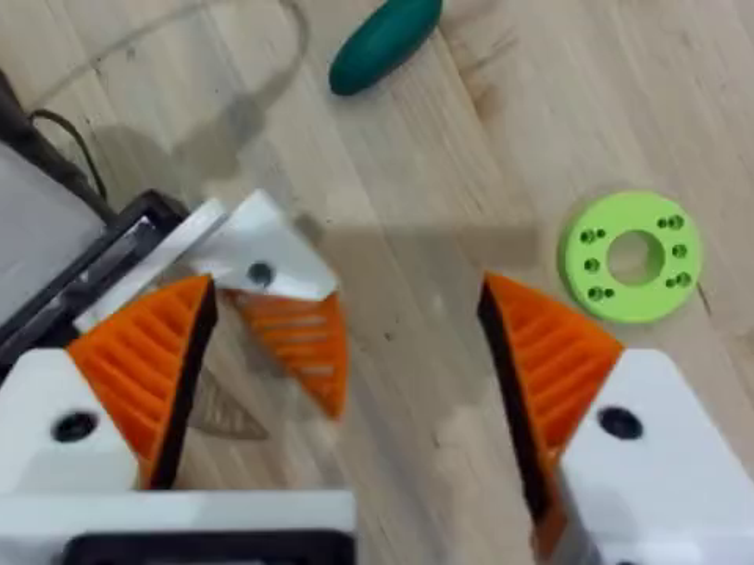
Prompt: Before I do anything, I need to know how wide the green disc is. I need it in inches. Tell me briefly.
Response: Width-wise, the green disc comes in at 4 in.

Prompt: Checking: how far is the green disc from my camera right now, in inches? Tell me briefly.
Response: Measured from the camera, the green disc is 15 in away.

